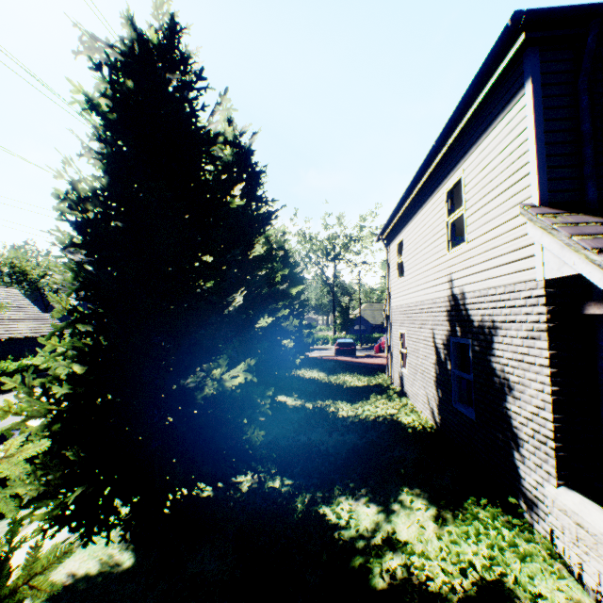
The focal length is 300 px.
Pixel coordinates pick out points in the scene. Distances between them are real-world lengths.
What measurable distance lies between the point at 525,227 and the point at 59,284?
8.36 m

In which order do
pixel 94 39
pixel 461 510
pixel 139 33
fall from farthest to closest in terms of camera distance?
1. pixel 139 33
2. pixel 94 39
3. pixel 461 510

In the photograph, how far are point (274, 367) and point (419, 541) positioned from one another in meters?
7.57

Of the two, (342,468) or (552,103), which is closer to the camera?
(552,103)

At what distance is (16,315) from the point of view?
82.8 feet

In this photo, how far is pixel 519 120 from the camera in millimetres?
4430

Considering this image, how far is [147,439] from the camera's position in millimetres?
5820

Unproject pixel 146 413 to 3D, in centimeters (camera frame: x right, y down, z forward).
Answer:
(-329, 237, 640)

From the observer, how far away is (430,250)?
327 inches

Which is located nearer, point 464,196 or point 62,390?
point 62,390

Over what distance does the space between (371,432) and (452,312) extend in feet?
13.6

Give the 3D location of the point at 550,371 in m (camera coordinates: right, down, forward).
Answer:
(3.25, 0.92, 3.94)

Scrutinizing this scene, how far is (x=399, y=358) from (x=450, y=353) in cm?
526

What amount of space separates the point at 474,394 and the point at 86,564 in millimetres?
8056

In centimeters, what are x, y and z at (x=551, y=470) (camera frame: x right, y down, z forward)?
(326, 220, 393)

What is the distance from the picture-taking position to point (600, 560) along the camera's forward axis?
10.4 feet

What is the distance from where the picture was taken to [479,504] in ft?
15.8

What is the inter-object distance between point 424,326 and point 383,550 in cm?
586

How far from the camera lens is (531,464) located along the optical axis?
14.1 feet

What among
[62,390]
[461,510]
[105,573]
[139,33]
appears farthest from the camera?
[139,33]

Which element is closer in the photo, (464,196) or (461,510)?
(461,510)

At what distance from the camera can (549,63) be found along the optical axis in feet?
13.7

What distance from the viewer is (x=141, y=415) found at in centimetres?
630
